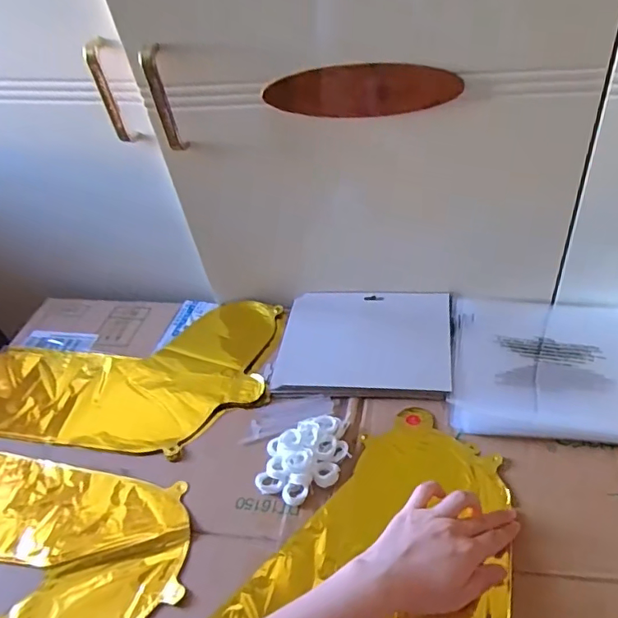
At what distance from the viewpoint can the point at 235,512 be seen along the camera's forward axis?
0.504m

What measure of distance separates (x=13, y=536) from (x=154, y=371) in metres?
0.224

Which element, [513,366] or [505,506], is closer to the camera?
[505,506]

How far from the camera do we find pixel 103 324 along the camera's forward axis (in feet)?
2.525

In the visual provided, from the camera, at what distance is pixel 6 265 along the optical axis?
1.087 metres

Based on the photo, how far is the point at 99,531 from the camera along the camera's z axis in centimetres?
50.8

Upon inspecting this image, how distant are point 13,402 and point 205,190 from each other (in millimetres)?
351

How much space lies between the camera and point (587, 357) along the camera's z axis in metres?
0.568

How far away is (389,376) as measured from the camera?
61.0 cm

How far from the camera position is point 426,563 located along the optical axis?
0.382 meters

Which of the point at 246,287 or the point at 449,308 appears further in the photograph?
the point at 246,287

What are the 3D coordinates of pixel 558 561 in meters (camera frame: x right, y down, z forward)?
(0.219, 0.222, 0.424)

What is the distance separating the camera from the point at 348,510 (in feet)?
1.597

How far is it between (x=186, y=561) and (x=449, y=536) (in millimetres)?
238

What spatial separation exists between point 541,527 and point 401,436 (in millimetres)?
160

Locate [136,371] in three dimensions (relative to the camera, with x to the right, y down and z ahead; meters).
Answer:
(-0.211, 0.080, 0.672)

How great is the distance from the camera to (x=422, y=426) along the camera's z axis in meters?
0.547

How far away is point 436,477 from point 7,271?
949mm

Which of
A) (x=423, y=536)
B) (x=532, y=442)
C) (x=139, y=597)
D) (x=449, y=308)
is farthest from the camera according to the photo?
(x=449, y=308)

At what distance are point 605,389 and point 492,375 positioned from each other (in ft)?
0.388

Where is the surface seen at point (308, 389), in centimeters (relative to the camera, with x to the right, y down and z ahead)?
(0.2, 9.6, 60.9)

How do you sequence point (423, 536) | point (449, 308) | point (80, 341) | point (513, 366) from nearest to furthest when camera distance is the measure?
point (423, 536) < point (513, 366) < point (449, 308) < point (80, 341)

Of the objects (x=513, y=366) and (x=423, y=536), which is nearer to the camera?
(x=423, y=536)
